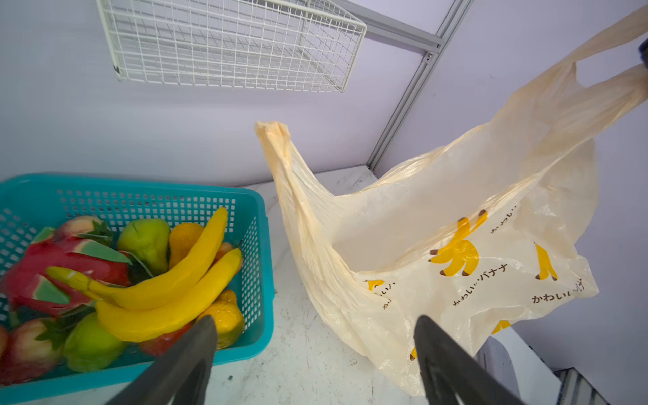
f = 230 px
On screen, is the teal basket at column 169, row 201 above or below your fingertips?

Above

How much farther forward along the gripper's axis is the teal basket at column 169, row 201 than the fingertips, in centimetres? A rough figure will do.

30 centimetres

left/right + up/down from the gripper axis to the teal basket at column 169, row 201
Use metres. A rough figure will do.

0.26 metres left, 0.09 metres down

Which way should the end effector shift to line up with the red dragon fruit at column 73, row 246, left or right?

Left

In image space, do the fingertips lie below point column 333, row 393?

No

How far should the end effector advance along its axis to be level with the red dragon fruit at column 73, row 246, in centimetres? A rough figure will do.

18 centimetres

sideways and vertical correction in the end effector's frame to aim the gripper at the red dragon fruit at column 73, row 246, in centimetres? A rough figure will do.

31 centimetres left, 9 centimetres down

